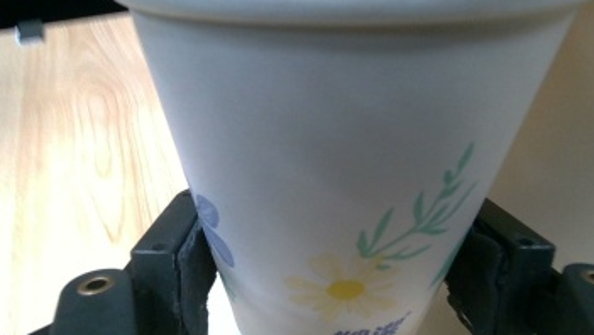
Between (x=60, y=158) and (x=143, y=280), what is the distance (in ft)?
0.60

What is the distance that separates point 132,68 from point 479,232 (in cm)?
29.7

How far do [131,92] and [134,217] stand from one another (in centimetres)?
13.1

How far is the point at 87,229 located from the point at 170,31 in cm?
16.2

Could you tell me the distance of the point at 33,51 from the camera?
12.79 inches

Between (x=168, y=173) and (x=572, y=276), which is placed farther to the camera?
(x=168, y=173)

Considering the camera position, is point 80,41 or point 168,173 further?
point 80,41

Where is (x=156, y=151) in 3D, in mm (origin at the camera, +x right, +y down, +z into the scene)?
(-83, -9, 217)

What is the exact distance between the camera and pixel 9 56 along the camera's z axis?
31.7 centimetres

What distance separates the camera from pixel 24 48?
0.33 m

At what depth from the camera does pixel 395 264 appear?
0.06 m

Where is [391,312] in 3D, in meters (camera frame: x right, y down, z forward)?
(0.017, 0.026, 0.066)

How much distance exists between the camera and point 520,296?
70 millimetres

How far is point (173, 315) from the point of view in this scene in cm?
6.7

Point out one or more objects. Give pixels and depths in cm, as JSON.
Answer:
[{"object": "flowered paper cup", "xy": [342, 163], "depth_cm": 4.5}]

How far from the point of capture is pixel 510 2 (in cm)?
3.5

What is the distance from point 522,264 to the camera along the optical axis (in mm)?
68
